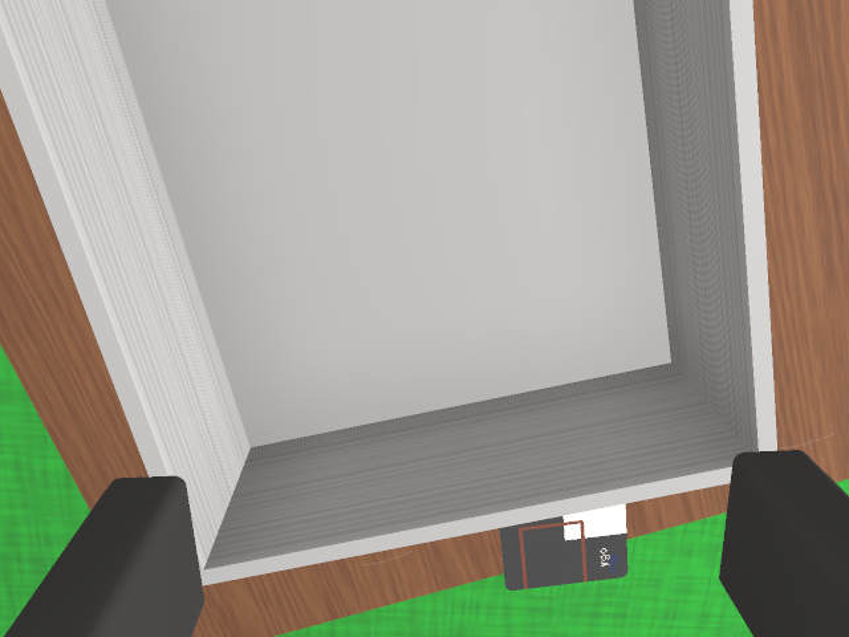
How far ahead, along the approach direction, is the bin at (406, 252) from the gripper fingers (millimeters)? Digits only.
180
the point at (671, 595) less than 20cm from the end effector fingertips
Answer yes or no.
No
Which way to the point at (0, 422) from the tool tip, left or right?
left
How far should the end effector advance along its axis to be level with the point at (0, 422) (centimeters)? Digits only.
18.3
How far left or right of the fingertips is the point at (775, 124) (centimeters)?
right by 12.4
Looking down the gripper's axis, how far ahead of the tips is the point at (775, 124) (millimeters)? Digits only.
184
